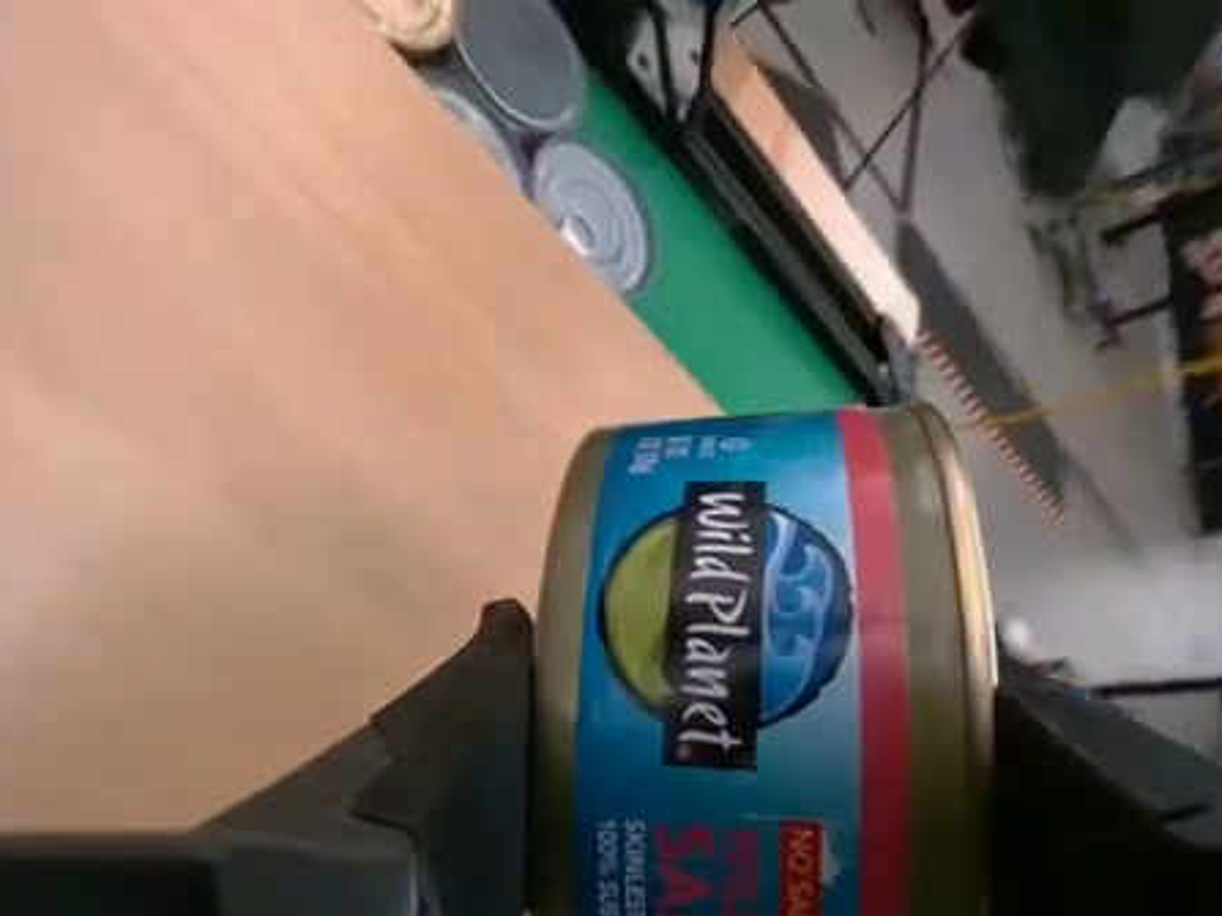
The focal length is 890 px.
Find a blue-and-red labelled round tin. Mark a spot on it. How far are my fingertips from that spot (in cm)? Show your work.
Where the fingertips would meet: at (726, 650), depth ≈ 10.9 cm
Blue-and-red labelled round tin: at (769, 671), depth ≈ 8.7 cm
Ahead = object depth − fingertip depth = 8.7 − 10.9 = -2.2 cm
Right of the fingertips ≈ 0.2 cm
Down from the fingertips ≈ -0.2 cm
Distance = √(ahead² + right² + down²) = √((-2.2)² + 0.2² + (-0.2)²) = 2.2 cm
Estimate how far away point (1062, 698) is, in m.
0.080
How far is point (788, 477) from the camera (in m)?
0.098
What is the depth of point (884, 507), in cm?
9.3
